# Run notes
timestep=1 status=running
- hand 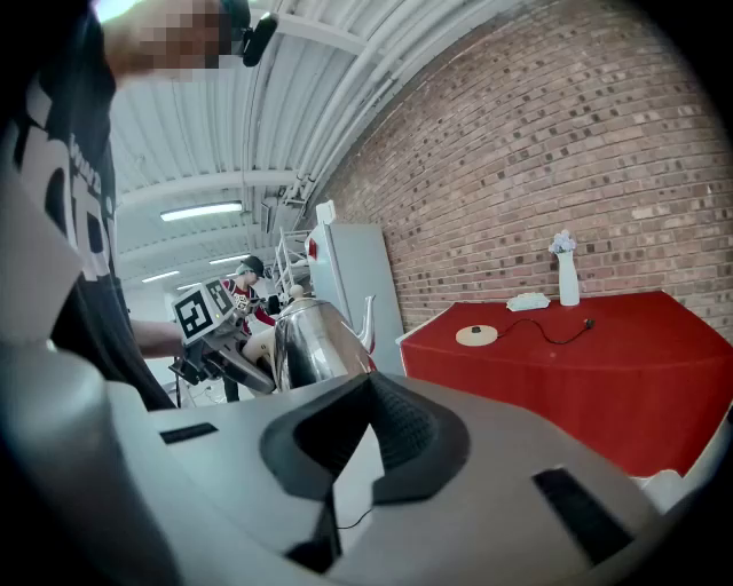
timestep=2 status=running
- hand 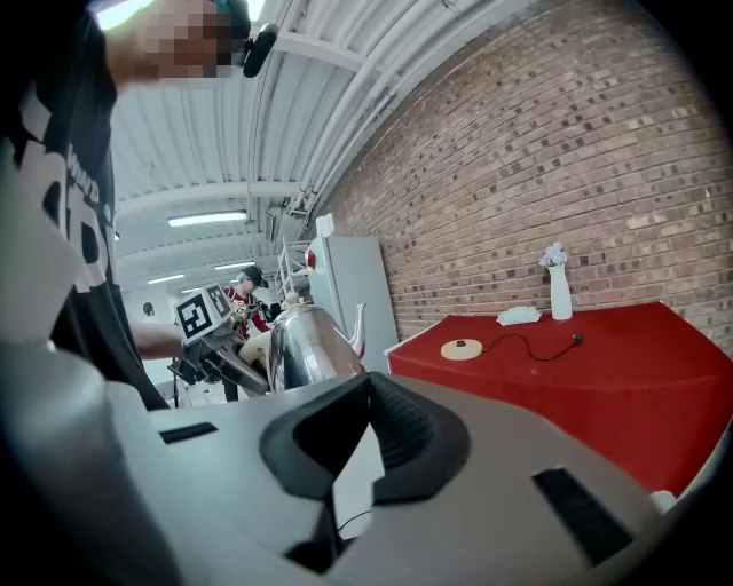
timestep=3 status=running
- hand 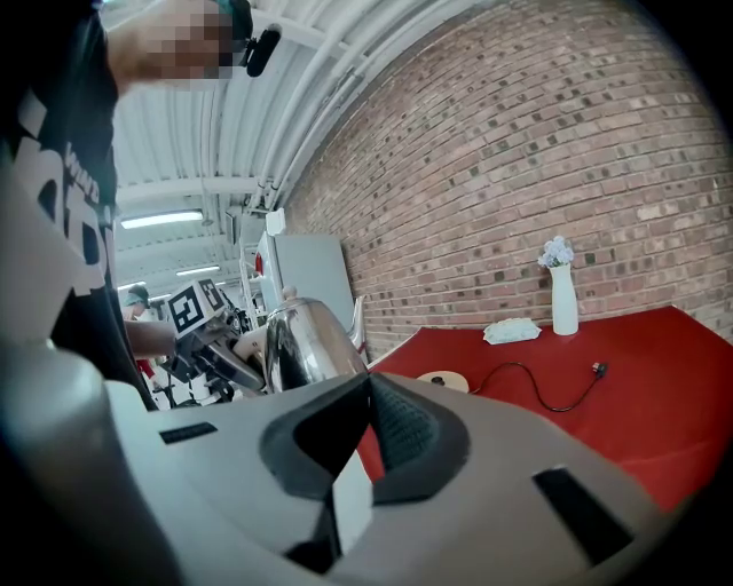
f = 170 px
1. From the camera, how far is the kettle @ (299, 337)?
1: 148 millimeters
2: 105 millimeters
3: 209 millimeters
3: 209 millimeters
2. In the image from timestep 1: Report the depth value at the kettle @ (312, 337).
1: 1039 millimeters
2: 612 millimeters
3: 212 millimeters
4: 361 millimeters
3: 212 millimeters
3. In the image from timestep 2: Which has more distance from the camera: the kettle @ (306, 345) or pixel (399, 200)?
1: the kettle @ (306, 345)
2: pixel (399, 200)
2: pixel (399, 200)
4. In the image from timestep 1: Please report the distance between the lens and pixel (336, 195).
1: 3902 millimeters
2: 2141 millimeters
2: 2141 millimeters
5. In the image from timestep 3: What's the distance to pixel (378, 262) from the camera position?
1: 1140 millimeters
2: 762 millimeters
1: 1140 millimeters
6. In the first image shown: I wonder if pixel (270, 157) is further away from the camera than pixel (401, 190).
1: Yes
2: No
1: Yes
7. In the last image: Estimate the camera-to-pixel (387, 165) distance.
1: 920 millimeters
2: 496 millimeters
1: 920 millimeters
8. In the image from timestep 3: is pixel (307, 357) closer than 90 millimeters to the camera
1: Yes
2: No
2: No
